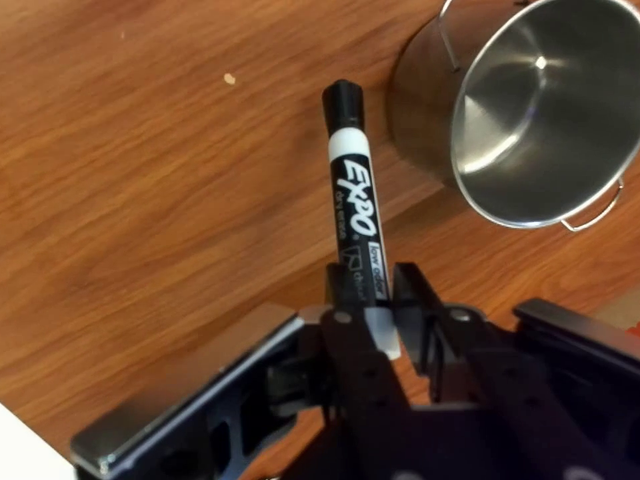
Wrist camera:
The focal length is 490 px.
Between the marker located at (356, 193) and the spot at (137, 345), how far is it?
About 0.159 meters
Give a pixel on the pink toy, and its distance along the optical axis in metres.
No pink toy visible
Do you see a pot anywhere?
Yes
